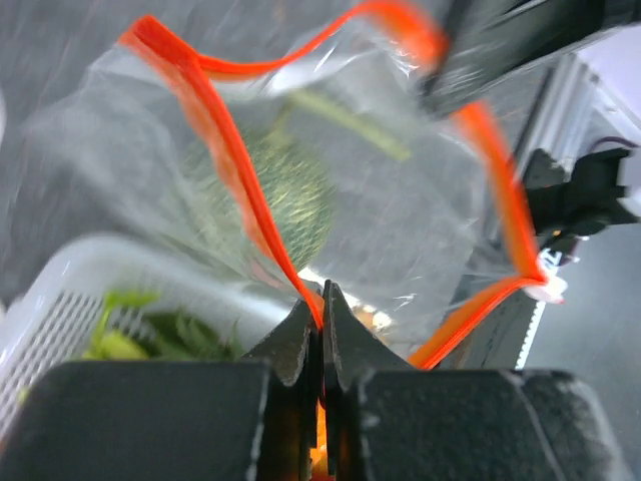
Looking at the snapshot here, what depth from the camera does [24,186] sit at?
341mm

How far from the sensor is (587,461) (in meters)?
0.030

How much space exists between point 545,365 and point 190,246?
19.89 inches

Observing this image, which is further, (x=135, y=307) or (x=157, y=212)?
(x=157, y=212)

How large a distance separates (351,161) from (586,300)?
0.437m

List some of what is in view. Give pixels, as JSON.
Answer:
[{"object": "zipper", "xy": [220, 130]}]

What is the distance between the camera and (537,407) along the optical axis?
0.032 m

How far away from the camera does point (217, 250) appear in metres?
0.393

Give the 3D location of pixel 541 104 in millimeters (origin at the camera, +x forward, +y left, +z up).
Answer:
(608, -336, 214)

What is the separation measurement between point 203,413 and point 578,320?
69.0 centimetres

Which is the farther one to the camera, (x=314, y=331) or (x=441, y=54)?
(x=441, y=54)

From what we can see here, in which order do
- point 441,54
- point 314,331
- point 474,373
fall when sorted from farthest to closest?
point 441,54 → point 314,331 → point 474,373

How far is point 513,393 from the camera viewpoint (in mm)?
33

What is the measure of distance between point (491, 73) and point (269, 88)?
1.088 ft

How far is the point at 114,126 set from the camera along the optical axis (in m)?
0.373

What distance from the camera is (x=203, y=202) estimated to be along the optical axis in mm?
394

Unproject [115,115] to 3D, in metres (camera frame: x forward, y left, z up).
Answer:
(0.375, 0.203, 0.121)

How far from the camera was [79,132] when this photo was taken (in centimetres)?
36.2
